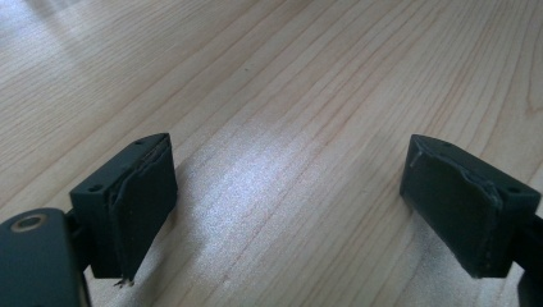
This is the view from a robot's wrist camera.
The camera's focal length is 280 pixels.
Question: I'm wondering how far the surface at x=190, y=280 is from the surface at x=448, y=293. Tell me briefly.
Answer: That's roughly 8.2 cm.

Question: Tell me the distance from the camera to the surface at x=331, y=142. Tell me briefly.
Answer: Its depth is about 10.9 cm.

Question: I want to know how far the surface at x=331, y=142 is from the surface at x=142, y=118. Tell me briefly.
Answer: Straight line: 7.6 cm.

